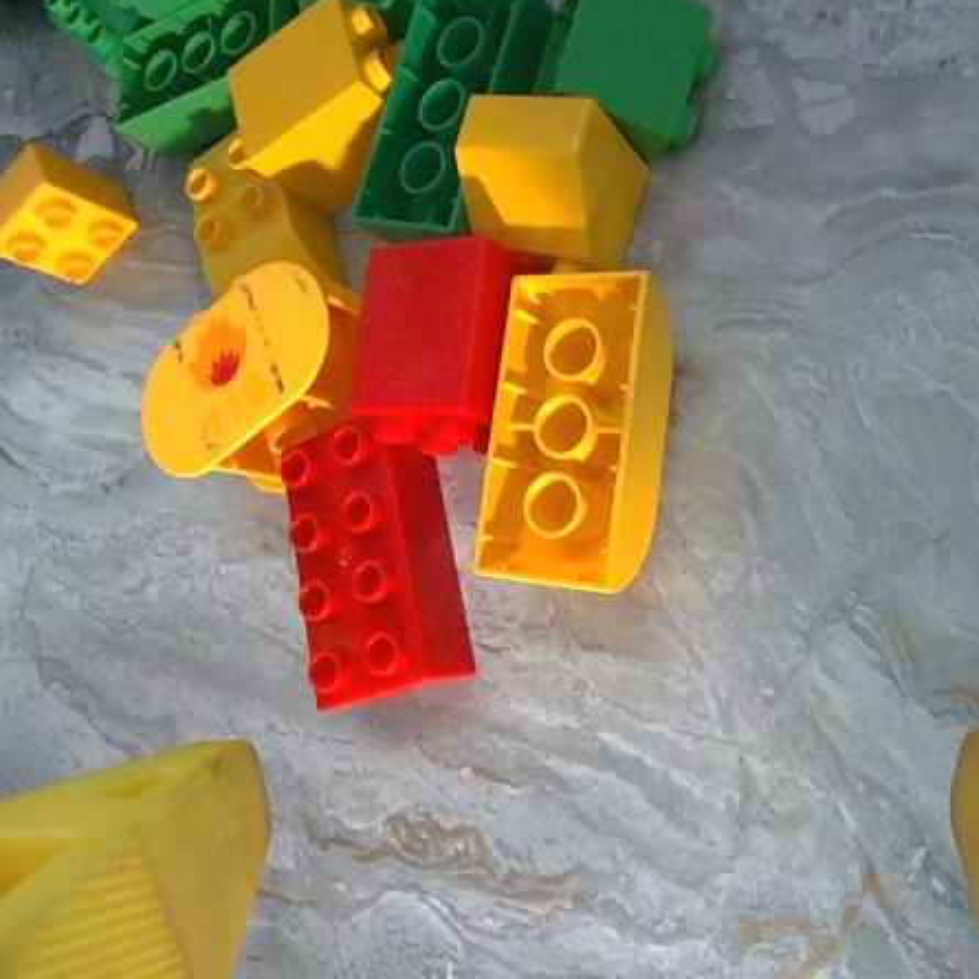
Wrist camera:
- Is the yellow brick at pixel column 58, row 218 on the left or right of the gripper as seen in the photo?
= left
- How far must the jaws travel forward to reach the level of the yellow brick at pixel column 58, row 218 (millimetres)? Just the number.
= 200
